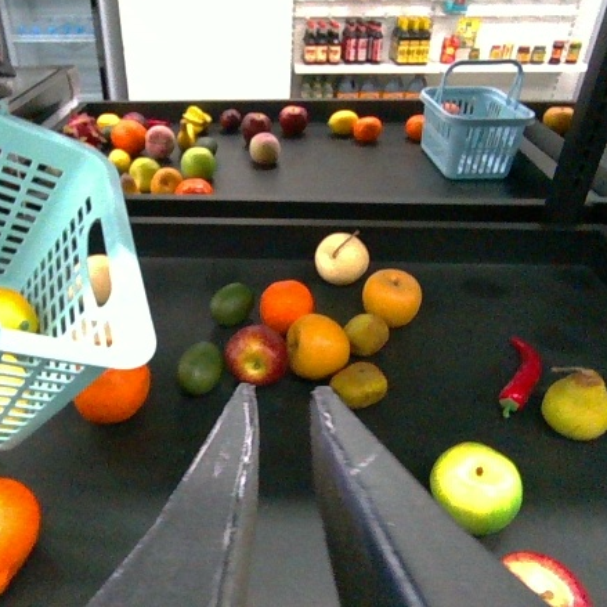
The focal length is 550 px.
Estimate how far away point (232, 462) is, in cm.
7.6
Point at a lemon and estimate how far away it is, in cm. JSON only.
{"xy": [342, 122], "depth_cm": 164.9}
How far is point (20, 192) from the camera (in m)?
0.577
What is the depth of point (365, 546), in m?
0.070
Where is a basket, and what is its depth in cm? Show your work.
Pixel: (472, 143)
Endpoints: (425, 121), (533, 118)
Apparent size = sqrt((533 - 425)^2 + (121 - 118)^2) = 108 px
Physical size ≈ 25.4 cm
Distance from the camera = focal length * physical size / apparent size = 550 * 25.4 / 108 = 129.4 cm
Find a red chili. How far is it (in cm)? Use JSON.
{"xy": [515, 393], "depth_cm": 66.2}
